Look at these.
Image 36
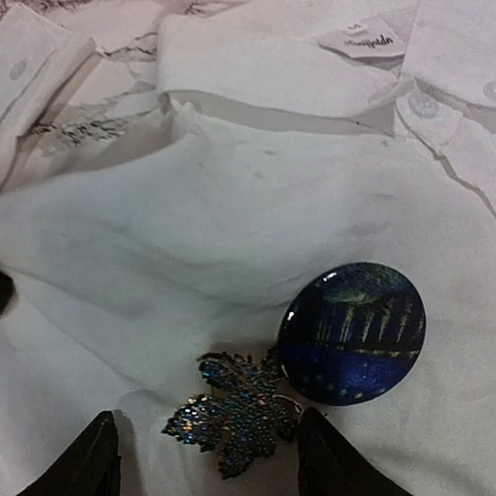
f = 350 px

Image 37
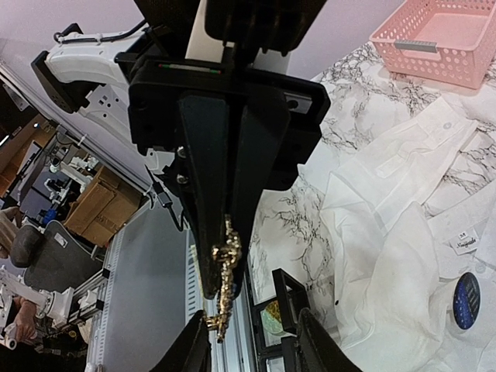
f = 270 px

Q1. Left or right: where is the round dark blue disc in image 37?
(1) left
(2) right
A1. (2)

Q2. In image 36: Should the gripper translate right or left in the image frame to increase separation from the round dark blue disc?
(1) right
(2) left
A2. (2)

